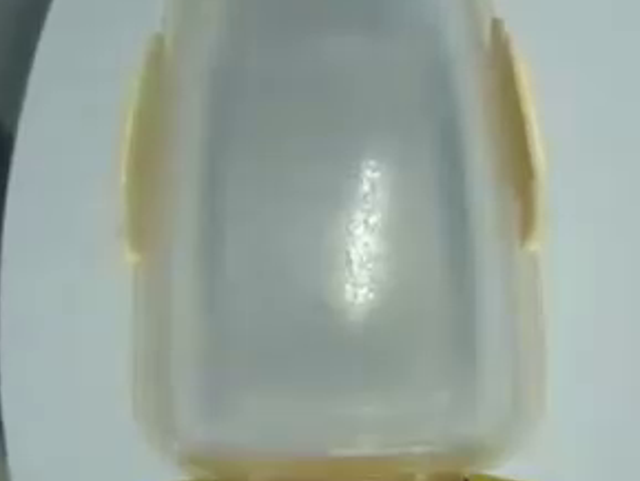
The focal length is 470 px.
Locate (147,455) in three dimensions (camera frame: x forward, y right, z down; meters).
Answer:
(0.180, -0.077, 0.094)

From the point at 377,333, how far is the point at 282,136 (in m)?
0.082

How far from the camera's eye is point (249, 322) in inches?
6.40

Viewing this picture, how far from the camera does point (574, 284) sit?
0.183 metres

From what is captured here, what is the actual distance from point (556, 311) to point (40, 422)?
0.804 ft

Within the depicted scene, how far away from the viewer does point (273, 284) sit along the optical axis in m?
0.165

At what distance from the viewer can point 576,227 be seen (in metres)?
0.188

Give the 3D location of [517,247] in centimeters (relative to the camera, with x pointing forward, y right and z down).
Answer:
(18.7, 8.4, 0.2)

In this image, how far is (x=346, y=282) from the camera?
0.534 feet

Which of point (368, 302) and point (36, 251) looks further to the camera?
point (36, 251)

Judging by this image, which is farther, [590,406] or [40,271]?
[40,271]

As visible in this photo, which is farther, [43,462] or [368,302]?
[43,462]

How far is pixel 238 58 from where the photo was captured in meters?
0.185

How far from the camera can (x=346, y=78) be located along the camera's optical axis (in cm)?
18.0

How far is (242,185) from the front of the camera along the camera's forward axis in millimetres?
174

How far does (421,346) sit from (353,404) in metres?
0.031

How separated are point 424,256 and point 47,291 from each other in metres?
0.175

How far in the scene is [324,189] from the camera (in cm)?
17.2

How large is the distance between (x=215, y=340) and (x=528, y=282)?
0.422ft

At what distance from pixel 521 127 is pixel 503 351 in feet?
0.318

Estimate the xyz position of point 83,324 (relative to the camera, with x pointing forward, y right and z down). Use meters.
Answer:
(0.195, -0.110, 0.038)
